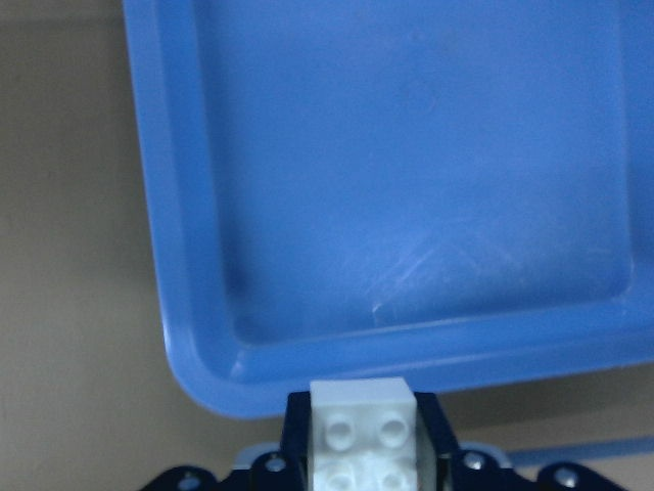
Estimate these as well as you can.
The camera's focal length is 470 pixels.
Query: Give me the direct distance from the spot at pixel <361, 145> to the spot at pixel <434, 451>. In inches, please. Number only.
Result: 6.4
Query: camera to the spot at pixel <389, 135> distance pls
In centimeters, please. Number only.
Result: 24.2
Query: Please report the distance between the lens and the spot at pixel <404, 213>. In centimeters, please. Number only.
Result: 24.5
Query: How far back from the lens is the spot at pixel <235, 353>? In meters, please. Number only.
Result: 0.234
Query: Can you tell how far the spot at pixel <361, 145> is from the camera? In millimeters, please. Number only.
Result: 241
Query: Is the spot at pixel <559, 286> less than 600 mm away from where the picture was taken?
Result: Yes
